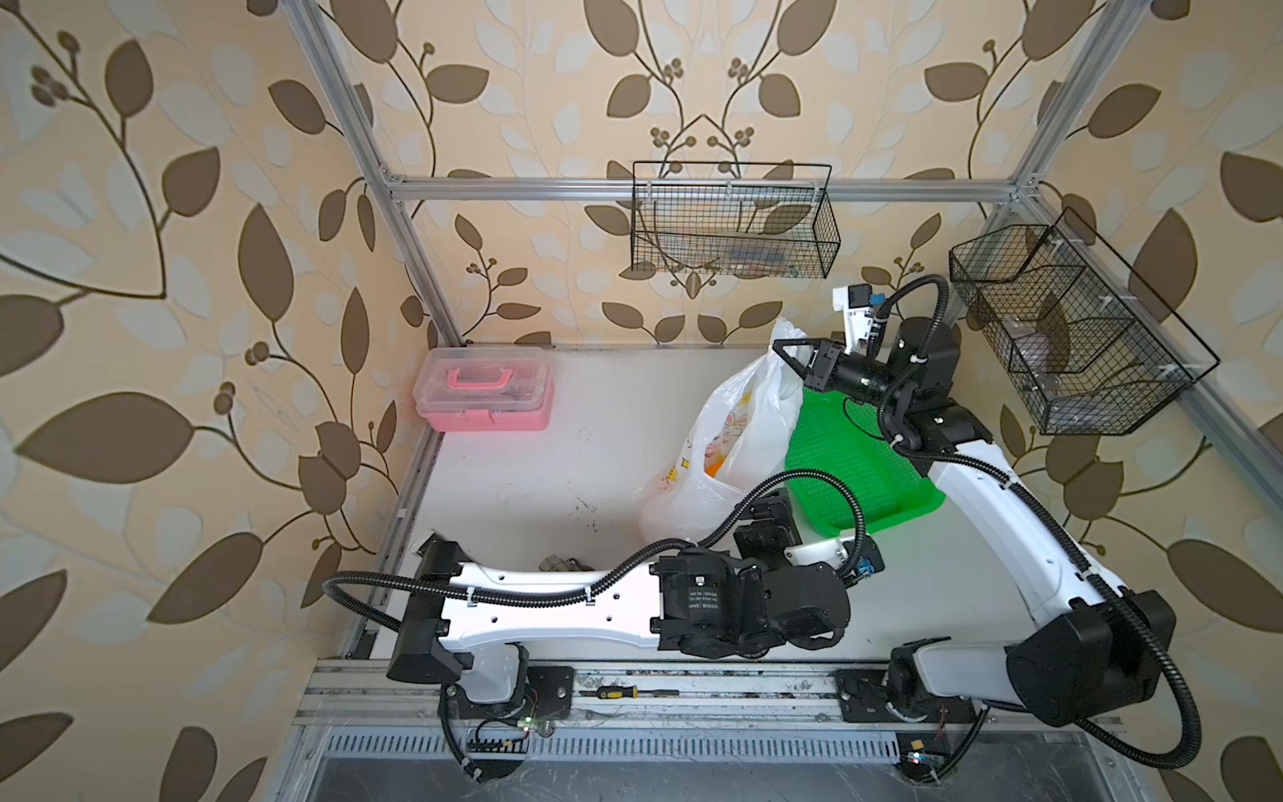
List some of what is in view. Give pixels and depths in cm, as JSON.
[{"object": "side black wire basket", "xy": [1089, 347], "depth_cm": 74.6}]
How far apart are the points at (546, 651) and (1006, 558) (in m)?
0.69
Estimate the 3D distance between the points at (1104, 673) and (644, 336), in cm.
101.4
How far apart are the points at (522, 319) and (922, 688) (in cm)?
105.9
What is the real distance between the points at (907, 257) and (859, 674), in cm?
83.0
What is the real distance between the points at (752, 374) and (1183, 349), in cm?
55.8
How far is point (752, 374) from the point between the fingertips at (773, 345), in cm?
5.2
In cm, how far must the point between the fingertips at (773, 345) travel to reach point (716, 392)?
10.8
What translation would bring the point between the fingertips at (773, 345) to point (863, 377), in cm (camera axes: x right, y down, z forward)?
9.5, 5.1, -8.8
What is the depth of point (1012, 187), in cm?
92.9
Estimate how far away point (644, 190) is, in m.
0.92
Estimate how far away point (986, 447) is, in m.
0.53
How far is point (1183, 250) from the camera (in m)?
0.64
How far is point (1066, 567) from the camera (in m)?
0.43
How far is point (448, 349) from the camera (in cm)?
124.1
